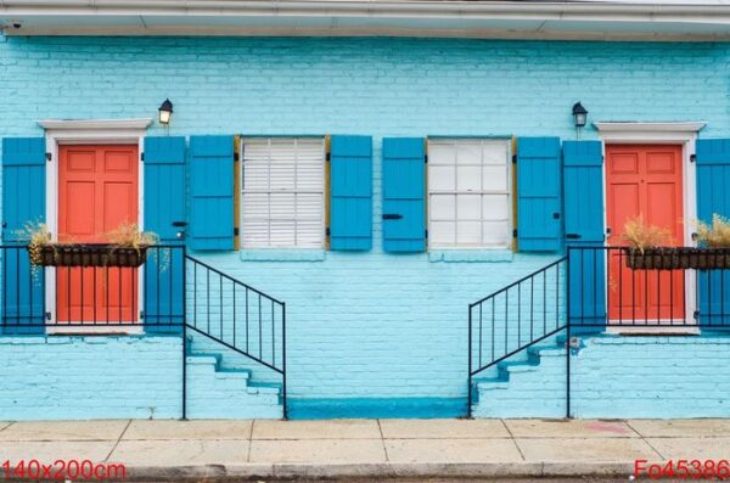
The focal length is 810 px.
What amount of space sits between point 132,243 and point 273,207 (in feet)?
5.28

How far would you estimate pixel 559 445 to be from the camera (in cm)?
705

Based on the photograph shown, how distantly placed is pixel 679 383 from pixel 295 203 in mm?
4355

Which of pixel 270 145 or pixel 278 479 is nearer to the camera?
pixel 278 479

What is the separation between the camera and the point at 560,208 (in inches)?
345

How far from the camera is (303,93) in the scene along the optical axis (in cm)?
873

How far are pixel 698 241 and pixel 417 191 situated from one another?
10.2 feet

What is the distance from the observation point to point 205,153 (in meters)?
8.56

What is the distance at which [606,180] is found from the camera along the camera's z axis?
29.3 ft

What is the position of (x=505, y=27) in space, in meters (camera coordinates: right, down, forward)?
(1.49, -2.28, 8.65)

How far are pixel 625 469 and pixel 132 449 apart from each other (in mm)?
4087

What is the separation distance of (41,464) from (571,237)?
18.3 feet

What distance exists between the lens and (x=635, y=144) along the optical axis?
8.99 m

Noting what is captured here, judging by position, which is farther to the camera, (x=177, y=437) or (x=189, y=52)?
(x=189, y=52)

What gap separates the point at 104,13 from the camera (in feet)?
26.7

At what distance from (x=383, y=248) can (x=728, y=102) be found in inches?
163

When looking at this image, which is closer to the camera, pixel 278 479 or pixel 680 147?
pixel 278 479

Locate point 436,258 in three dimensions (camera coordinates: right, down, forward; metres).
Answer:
(0.76, 0.18, 8.70)

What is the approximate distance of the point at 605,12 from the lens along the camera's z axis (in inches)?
329

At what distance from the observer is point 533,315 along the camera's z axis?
877 cm

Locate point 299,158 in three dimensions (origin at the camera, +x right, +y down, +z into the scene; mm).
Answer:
(-704, -895, 8797)
